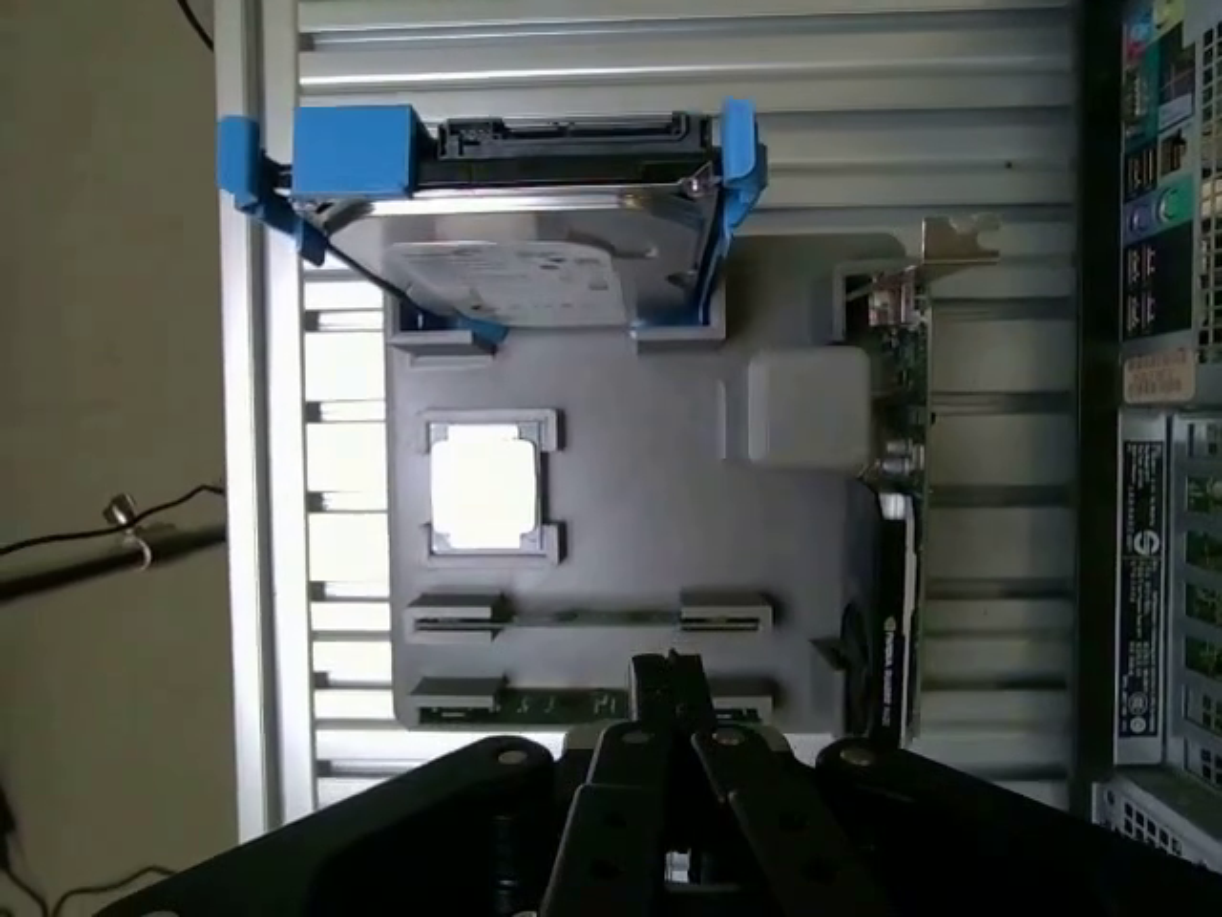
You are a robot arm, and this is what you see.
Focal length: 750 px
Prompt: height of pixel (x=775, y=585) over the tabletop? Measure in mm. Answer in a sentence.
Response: Its height is 0 mm.

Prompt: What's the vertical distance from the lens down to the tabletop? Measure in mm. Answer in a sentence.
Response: The camera is at 314 mm.

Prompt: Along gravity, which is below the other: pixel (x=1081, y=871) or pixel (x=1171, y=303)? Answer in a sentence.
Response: Pixel (x=1171, y=303) is lower.

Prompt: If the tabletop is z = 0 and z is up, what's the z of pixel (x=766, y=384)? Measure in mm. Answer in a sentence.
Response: It's 137 mm up.

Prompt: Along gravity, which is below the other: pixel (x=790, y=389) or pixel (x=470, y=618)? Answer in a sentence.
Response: It's pixel (x=470, y=618).

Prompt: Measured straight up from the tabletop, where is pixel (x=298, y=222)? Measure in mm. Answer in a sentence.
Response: It's 136 mm up.

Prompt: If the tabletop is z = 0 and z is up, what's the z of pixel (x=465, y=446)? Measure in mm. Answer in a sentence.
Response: It's 16 mm up.

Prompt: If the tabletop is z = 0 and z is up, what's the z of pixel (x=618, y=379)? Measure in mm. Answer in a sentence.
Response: Its height is 0 mm.

